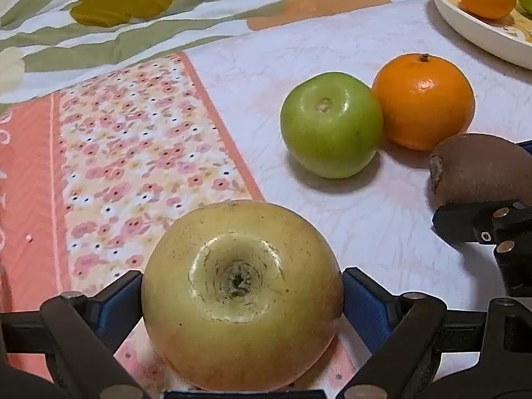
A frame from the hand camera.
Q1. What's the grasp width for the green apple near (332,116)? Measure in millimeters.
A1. 52 mm

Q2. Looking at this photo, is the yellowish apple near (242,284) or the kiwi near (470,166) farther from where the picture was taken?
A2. the kiwi

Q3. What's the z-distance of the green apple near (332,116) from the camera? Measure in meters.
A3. 0.191 m

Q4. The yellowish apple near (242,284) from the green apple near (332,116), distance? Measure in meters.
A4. 0.104 m

